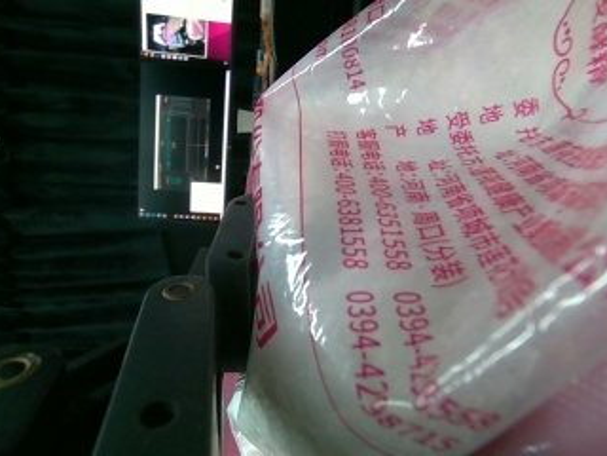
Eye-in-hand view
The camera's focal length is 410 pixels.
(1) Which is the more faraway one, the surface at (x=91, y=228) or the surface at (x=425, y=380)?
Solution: surface at (x=91, y=228)
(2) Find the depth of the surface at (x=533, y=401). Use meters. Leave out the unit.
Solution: 0.06
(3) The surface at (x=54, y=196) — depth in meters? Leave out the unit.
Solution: 2.16
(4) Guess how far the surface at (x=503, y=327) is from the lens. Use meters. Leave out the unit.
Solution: 0.07
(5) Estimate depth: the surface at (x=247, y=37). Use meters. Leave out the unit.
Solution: 1.87
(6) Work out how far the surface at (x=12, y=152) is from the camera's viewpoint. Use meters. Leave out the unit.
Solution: 2.10
